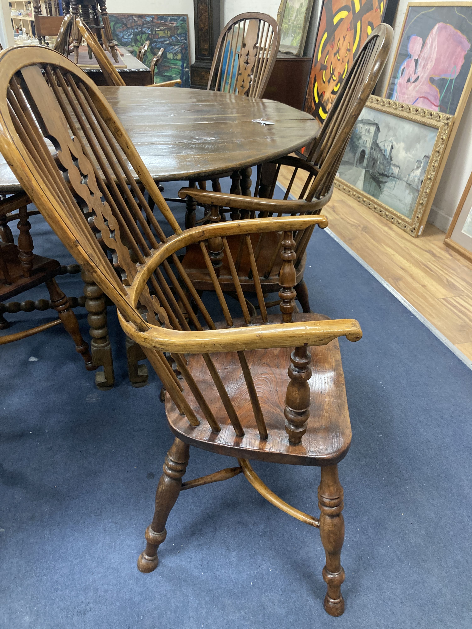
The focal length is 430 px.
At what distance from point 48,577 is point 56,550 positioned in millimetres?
63

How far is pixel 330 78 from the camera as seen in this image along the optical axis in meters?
3.32

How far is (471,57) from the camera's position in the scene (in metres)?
2.21

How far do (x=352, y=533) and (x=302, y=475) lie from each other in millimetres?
208

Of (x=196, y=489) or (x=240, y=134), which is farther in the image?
(x=240, y=134)

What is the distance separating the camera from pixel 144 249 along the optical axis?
987 mm

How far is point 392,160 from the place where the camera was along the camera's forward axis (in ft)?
9.15

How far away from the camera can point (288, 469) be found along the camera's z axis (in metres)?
1.31

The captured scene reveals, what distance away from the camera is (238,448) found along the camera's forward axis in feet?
2.70

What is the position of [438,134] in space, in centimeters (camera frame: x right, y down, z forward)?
(113, -100, 241)

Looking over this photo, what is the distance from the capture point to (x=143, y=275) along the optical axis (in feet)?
2.84

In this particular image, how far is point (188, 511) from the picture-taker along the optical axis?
3.93 feet

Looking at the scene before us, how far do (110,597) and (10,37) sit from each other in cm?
672

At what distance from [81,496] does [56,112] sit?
99 cm

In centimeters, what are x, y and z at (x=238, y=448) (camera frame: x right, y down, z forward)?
(0, 25, 82)

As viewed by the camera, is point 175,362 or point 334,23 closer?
point 175,362

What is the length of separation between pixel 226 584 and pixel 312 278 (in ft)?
4.96

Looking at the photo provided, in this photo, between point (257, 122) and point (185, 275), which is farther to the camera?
point (257, 122)

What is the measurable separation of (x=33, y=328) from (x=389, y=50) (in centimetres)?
142

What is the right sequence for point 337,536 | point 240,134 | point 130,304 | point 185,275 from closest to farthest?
1. point 130,304
2. point 337,536
3. point 185,275
4. point 240,134

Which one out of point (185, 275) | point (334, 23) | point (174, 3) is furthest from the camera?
point (174, 3)

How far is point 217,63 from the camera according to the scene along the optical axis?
2459mm

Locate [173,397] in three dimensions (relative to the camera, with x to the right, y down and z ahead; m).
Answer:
(-0.12, 0.16, 0.82)
